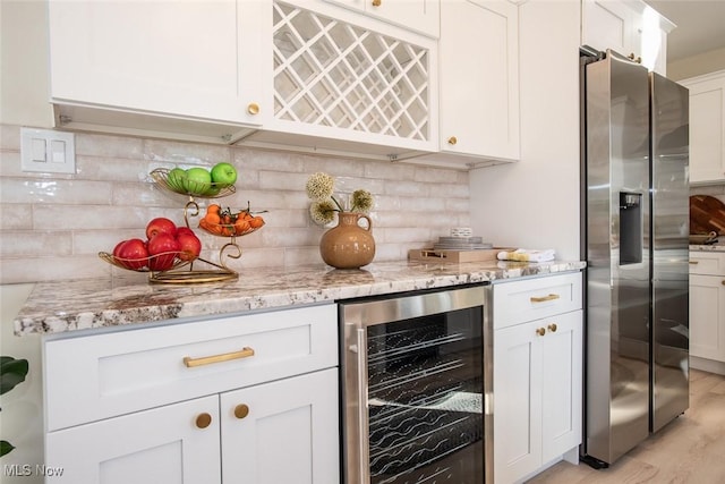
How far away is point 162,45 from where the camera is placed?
3.93 feet

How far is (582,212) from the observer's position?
6.19ft

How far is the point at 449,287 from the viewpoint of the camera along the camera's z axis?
1397 millimetres

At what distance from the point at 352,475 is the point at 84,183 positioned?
1.22 meters

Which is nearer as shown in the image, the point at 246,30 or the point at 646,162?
the point at 246,30

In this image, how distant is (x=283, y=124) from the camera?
143 centimetres

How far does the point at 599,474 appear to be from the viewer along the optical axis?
6.06 ft

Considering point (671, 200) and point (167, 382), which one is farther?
point (671, 200)

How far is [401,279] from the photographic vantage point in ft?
4.21

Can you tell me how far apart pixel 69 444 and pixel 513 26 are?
2.35 m

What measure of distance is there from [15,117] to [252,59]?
72cm

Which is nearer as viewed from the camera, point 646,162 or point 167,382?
point 167,382

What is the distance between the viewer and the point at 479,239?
6.86ft

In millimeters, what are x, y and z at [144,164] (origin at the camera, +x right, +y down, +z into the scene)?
(-751, -265, 1455)

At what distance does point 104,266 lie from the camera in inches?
54.3

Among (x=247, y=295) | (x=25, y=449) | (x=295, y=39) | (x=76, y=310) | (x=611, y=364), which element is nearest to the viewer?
(x=76, y=310)

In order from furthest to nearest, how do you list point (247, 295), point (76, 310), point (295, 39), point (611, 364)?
point (611, 364) > point (295, 39) > point (247, 295) > point (76, 310)

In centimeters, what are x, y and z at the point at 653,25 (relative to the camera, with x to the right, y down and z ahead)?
(159, -119, 231)

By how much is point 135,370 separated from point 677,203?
2541 millimetres

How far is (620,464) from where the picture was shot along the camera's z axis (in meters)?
1.92

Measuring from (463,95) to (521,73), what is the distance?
45 centimetres

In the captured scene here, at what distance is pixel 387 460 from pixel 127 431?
0.76 m

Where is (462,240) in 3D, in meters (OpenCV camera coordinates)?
(0.48, -0.01, 2.02)
